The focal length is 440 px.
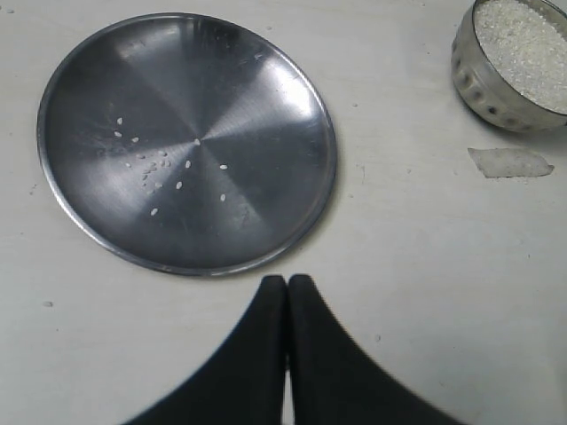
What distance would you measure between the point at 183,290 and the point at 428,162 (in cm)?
22.5

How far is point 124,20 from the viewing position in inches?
12.08

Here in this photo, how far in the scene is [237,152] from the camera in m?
0.313

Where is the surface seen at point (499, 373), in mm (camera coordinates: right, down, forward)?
(150, 112, 313)

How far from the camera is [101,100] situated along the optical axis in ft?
0.959

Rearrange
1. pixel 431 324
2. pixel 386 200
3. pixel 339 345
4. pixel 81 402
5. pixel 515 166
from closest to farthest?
1. pixel 339 345
2. pixel 81 402
3. pixel 431 324
4. pixel 386 200
5. pixel 515 166

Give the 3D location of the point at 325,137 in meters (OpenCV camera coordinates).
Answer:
(0.032, -0.057, 0.329)

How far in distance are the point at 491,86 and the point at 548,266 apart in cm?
15.3

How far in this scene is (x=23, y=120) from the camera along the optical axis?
0.279m

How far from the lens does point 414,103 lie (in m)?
0.388

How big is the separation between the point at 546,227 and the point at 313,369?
1.226ft

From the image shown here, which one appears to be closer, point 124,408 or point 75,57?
point 124,408

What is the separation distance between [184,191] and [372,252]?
141 mm

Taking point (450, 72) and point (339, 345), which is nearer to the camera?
point (339, 345)

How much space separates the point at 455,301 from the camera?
32.5cm

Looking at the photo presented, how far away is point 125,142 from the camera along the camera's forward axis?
0.950 feet

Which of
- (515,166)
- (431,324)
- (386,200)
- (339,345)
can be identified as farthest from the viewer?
(515,166)

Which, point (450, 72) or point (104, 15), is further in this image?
point (450, 72)

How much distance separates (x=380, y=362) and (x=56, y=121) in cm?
25.8

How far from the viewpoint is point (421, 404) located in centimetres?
6.4

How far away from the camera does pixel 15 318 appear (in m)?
0.240

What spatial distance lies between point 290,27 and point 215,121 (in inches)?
5.01

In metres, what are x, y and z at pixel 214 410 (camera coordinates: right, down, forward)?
(-0.009, 0.027, 0.061)
